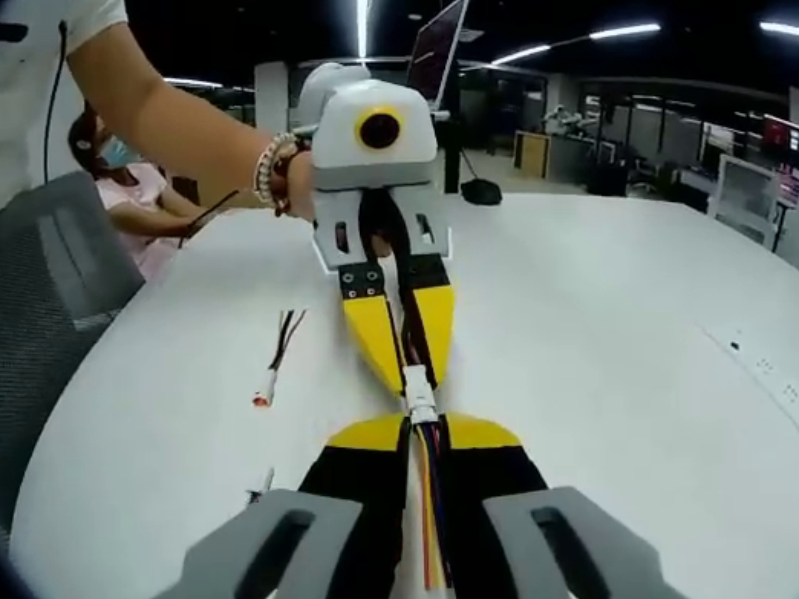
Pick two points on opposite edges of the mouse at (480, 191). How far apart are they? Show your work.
True size ≈ 6.8 cm
Edge pixels: (461, 191), (499, 191)
Apparent size = 499 − 461 = 38 px
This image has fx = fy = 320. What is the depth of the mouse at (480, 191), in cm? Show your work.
Distance = focal length × true size ÷ apparent size = 320 × 6.8 ÷ 38 = 57.3 cm
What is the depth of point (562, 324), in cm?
23.9
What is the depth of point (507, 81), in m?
4.997
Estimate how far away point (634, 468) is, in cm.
11.9
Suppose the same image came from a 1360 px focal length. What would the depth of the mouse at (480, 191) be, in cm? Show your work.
Distance = focal length × true size ÷ apparent size = 1360 × 6.8 ÷ 38 = 243.4 cm
